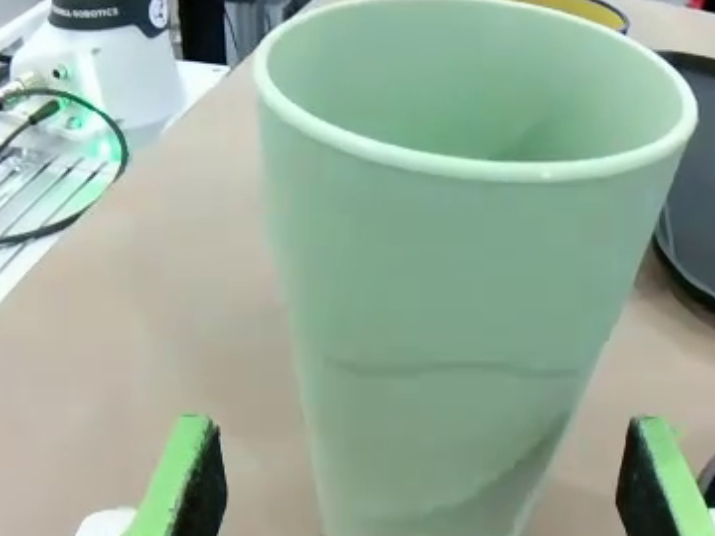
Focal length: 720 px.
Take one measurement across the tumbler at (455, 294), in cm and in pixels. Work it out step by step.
Physical size ≈ 7.0 cm
Edges: (267, 220), (600, 351)
Apparent size = sqrt((600 - 267)^2 + (351 - 220)^2) = 358 px
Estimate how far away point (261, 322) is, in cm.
30.2
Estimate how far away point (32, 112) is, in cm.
64.1
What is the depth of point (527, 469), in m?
0.163
